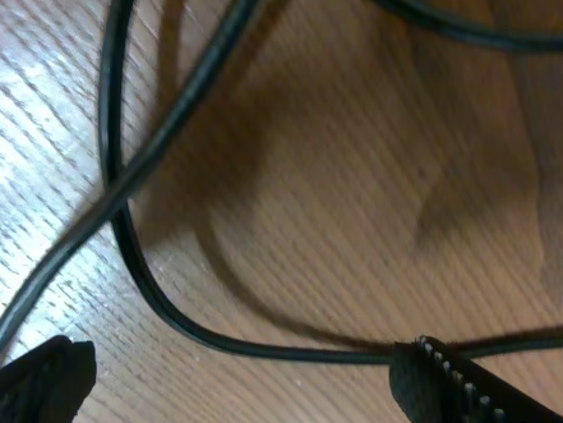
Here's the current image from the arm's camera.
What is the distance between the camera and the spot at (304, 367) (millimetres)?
140
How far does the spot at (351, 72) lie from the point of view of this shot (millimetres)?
101
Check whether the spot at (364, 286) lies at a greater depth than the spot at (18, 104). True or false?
true
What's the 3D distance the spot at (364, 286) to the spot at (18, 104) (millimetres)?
106
